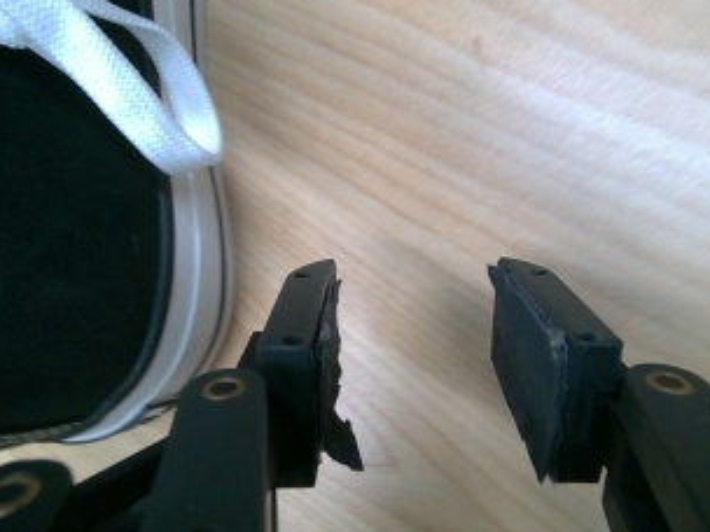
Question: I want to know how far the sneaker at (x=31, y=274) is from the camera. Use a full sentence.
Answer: The scene depth at the sneaker at (x=31, y=274) is 8.8 cm.

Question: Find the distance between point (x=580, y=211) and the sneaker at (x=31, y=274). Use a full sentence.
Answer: The Euclidean distance from point (x=580, y=211) to the sneaker at (x=31, y=274) measures 11.6 cm.

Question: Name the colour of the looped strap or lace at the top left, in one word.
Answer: White

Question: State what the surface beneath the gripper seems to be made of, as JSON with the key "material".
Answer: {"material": "wood"}

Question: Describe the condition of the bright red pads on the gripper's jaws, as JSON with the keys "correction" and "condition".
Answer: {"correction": "the pads are black or very dark, not bright red", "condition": "worn, with the left one torn and ragged"}

